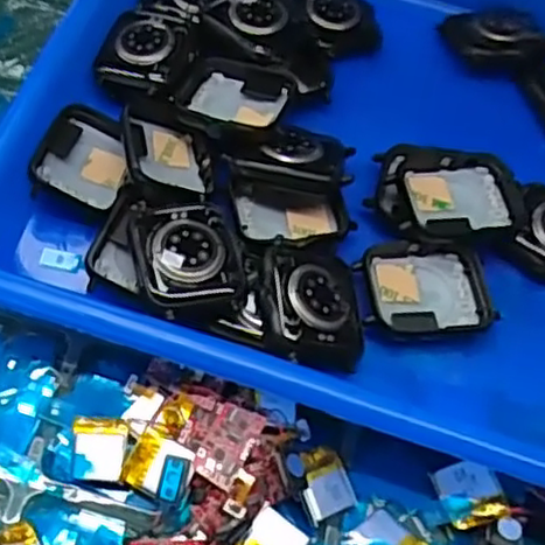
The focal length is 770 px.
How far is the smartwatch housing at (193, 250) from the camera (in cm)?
26.2
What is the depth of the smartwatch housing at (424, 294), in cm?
27.5
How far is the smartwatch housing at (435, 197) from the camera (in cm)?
28.9
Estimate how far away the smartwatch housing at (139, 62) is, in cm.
31.2
